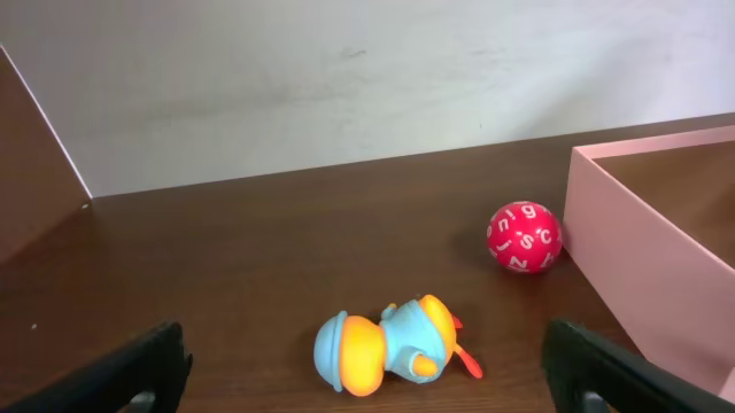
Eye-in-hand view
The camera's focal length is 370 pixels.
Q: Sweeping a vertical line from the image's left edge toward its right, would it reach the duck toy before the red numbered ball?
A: yes
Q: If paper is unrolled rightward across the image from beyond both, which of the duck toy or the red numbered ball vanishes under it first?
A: the duck toy
